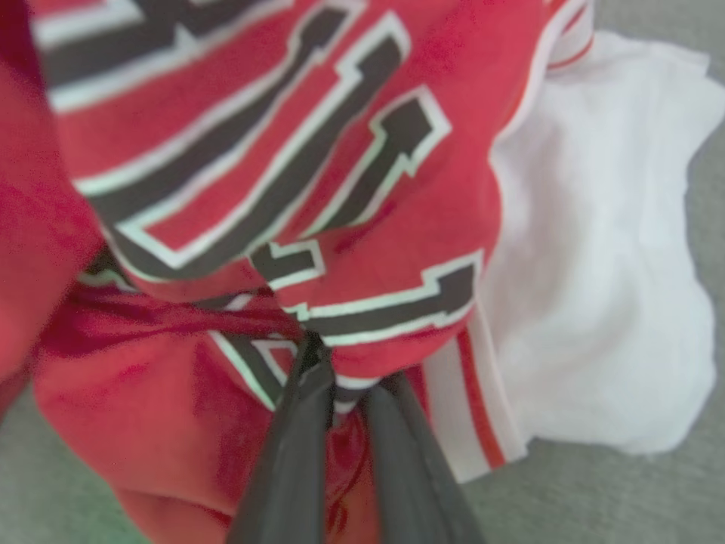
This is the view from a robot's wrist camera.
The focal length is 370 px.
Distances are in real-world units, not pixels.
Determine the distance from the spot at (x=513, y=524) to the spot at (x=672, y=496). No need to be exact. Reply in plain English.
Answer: About 4 cm.
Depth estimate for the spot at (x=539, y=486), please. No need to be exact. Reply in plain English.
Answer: About 10 cm.
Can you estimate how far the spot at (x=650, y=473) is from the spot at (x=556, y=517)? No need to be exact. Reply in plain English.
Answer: Somewhere around 3 cm.
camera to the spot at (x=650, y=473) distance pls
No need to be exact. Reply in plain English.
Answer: Depth: 10 cm.
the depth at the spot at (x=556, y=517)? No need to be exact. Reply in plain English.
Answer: 10 cm or so.
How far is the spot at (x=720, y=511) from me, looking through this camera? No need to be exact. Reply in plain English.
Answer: 10 cm, roughly.
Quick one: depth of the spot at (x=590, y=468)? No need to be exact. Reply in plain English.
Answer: Maybe 10 cm.
